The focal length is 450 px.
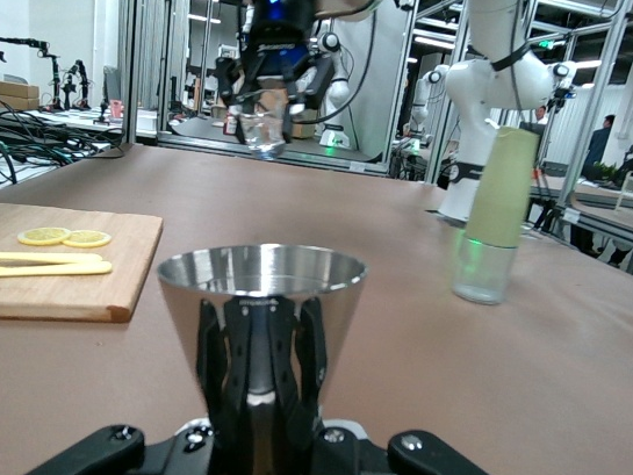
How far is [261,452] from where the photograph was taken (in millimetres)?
102

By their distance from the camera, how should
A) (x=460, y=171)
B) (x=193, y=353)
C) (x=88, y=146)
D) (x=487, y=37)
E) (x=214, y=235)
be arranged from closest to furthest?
1. (x=193, y=353)
2. (x=214, y=235)
3. (x=487, y=37)
4. (x=460, y=171)
5. (x=88, y=146)

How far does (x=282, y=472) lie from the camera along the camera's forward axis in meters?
0.104

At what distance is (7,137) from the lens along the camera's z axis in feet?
3.607

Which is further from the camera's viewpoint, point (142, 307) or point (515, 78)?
point (515, 78)

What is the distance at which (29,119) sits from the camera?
134.7cm

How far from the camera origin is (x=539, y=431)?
0.360 meters

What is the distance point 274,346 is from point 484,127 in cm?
107.2

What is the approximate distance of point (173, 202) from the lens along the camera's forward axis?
0.885 m

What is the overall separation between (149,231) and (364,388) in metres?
0.396

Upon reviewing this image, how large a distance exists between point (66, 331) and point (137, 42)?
4.577 ft

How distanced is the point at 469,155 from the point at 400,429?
877 millimetres

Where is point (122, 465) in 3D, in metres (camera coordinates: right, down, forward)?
(-0.044, 0.052, 0.102)

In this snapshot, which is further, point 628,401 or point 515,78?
point 515,78

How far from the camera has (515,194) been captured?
56.9cm

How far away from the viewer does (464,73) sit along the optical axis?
102.9 cm

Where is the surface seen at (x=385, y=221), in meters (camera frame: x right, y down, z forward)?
(0.155, -0.037, 1.028)

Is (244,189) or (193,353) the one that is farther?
(244,189)

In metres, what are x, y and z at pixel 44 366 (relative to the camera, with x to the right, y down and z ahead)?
(-0.205, 0.097, 0.335)

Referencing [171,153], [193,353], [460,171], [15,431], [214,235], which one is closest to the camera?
[193,353]

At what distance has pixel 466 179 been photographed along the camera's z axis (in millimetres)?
1101

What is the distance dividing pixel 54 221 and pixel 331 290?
0.625 meters

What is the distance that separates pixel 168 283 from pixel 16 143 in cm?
126.3
